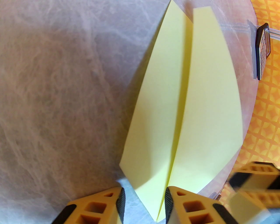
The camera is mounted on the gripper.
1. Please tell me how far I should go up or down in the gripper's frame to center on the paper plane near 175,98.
Looks like 2.0 inches up.
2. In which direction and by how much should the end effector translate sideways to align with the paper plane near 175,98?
For the paper plane near 175,98: 1.1 inches to the right.
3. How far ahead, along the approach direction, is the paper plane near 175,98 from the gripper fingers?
About 1.1 inches.
